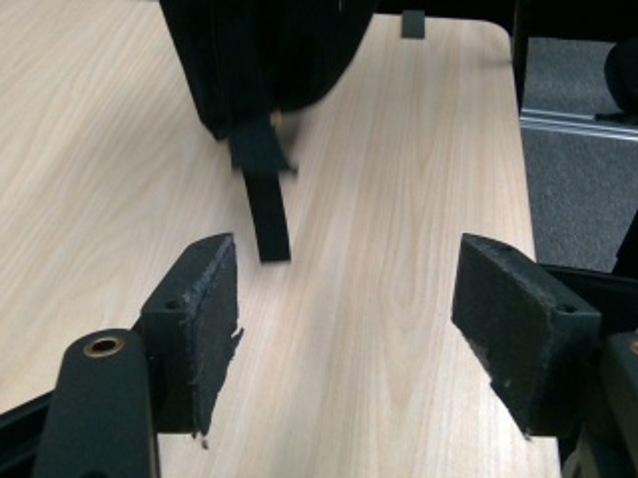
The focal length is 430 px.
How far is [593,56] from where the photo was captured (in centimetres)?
149.6

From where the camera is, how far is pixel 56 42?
392mm

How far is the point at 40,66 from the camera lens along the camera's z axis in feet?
1.218

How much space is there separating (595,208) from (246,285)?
1.147m

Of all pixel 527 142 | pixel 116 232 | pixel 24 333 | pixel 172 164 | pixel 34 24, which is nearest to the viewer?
pixel 24 333

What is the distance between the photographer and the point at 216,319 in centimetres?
8.5

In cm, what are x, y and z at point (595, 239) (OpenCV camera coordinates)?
(66.6, 0.2, 105.3)

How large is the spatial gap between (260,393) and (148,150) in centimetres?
19.3

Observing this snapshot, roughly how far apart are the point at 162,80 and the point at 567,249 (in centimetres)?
100.6

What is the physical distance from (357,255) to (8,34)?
40.8 cm

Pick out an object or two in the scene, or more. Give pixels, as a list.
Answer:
- strap (266,200)

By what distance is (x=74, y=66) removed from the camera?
36.9 centimetres

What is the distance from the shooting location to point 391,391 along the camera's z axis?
8.12 inches

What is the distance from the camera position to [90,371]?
6.1 cm

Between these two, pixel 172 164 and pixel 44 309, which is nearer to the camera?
pixel 44 309

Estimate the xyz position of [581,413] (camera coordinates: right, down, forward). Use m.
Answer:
(0.043, 0.029, 0.071)

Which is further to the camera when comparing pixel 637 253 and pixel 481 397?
pixel 637 253

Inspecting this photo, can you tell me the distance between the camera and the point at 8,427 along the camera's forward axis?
0.062m
